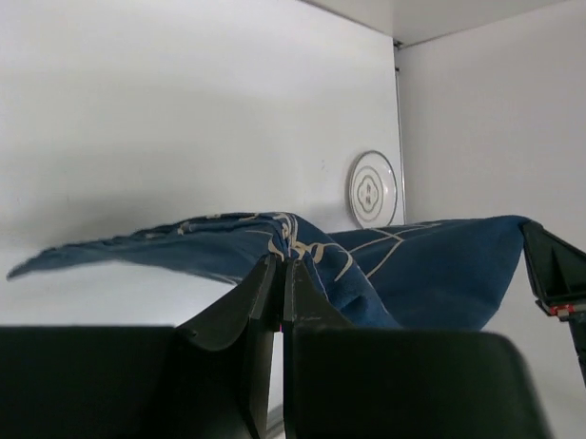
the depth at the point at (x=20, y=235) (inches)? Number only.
14.8

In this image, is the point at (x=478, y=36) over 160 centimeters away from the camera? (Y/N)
N.

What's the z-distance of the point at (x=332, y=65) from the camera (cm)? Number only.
72.7

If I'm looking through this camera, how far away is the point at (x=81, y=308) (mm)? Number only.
416

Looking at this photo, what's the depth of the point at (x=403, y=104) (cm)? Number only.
96.8

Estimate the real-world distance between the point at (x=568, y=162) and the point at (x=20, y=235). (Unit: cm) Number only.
91.4

